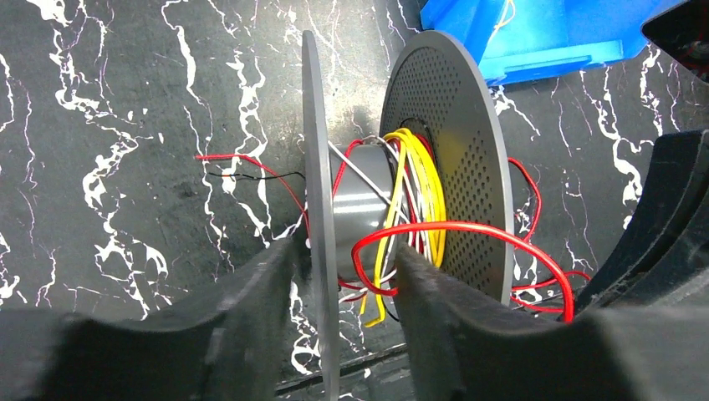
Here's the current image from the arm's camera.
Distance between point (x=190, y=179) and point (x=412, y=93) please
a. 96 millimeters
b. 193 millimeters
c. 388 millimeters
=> b
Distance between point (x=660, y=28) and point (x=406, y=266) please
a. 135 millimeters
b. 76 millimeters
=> a
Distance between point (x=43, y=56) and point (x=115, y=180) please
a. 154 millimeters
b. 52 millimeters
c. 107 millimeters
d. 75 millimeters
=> c
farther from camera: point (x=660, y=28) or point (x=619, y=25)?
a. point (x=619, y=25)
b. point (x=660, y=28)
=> a
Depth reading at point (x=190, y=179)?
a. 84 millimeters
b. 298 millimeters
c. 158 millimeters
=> b
